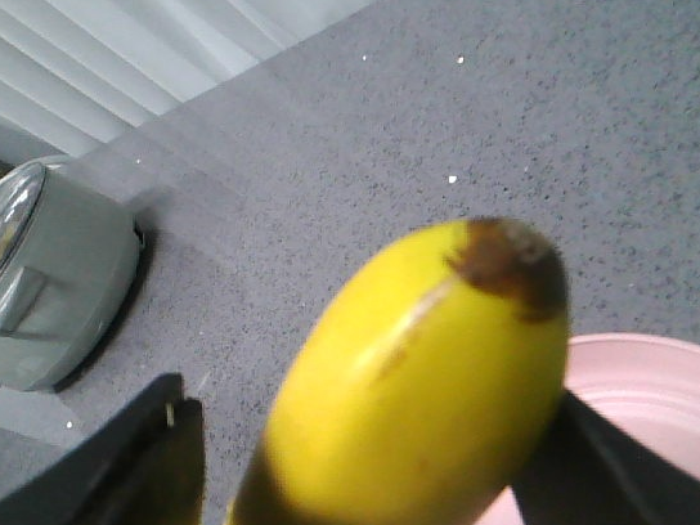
Say how far the surface at (269,390) is from the surface at (175,209).
It comes to 14.6 inches.
Which is farther from the spot the photo was taken from, the surface at (175,209) or the surface at (691,81)?
The surface at (175,209), by depth.
What is the distance between the camera and the surface at (219,368)?
20.5 inches.
Between the surface at (219,368) and the surface at (308,421), how far is it?
approx 17.5 inches
What is the distance between the camera and the surface at (341,205)?
Roughly 20.3 inches from the viewpoint.
